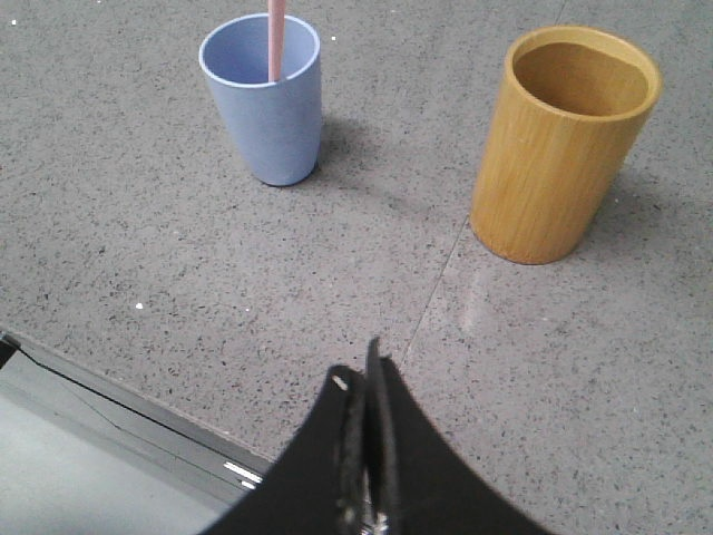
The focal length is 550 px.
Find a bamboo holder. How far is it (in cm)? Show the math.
Pixel: (580, 89)
Opposite edges: (488, 248), (605, 32)
Span in the image = sqrt((605 - 488)**2 + (248 - 32)**2) = 246 px
True span ~ 14.7 cm
Distance = focal length * true span / span in the image = 550 * 14.7 / 246 = 32.9 cm
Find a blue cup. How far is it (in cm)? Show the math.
Pixel: (271, 117)
Opposite edges: (215, 101), (320, 98)
Span in the image = sqrt((320 - 215)**2 + (101 - 98)**2) = 105 px
True span ~ 6.9 cm
Distance = focal length * true span / span in the image = 550 * 6.9 / 105 = 36.1 cm
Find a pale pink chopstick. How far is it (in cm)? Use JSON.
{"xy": [273, 58], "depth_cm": 32.1}
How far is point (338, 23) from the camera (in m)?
0.554
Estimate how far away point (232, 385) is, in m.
0.339
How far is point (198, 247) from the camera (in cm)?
40.0
